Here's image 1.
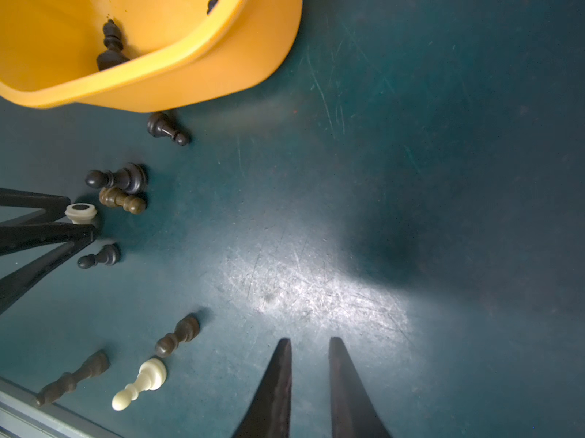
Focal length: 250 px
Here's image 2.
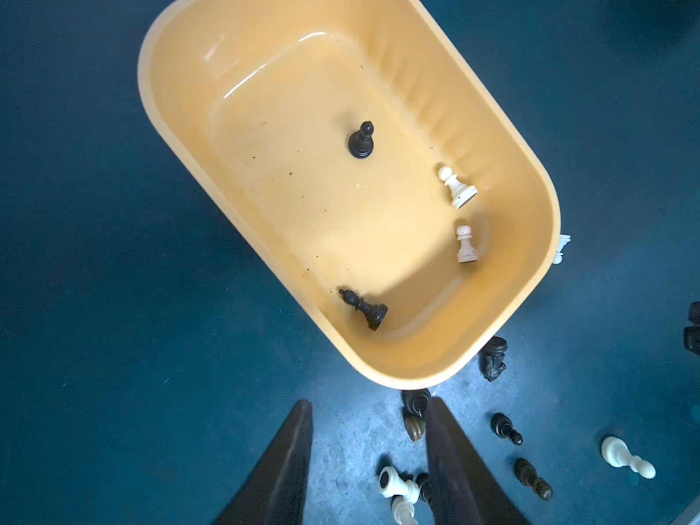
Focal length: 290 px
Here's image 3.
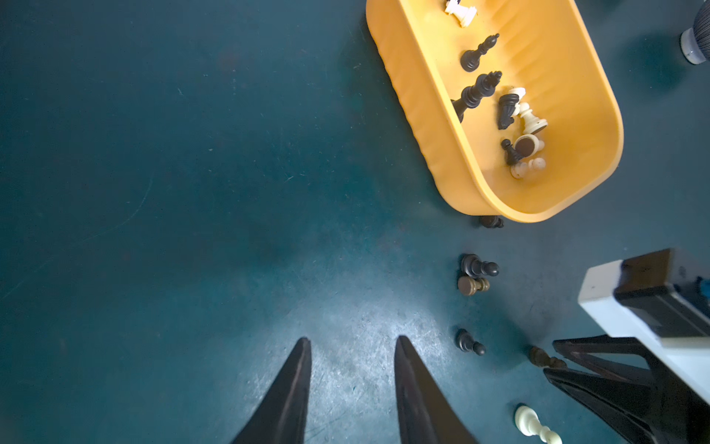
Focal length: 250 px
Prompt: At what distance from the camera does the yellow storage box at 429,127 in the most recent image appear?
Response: 0.201 meters

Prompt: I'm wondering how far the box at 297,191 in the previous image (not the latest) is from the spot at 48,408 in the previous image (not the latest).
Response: 0.206 meters

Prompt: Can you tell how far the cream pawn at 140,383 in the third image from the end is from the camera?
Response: 0.190 meters

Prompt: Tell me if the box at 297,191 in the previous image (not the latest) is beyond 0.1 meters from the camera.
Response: yes

